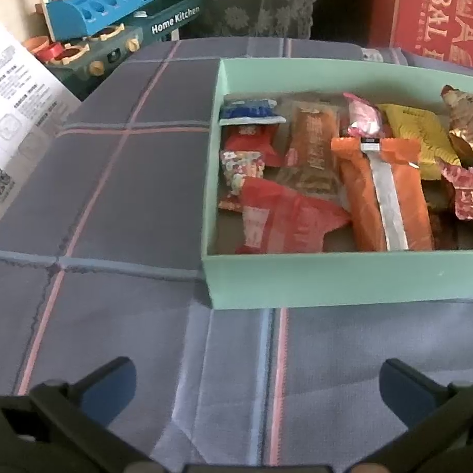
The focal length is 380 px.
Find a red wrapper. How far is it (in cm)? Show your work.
Location: (281, 219)
Opposite edges: (243, 215), (349, 220)
Apparent size = sqrt((349 - 243)^2 + (220 - 215)^2) = 106 px
True size ≈ 7.4 cm
Depth = focal length * true size / apparent size = 380 * 7.4 / 106 = 26.5 cm
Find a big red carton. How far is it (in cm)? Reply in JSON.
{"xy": [465, 1], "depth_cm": 46.8}
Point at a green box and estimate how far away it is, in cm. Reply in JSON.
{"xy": [342, 278], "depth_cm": 21.9}
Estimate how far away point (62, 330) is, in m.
0.235
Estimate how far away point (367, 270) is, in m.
0.213
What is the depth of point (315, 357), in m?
0.228
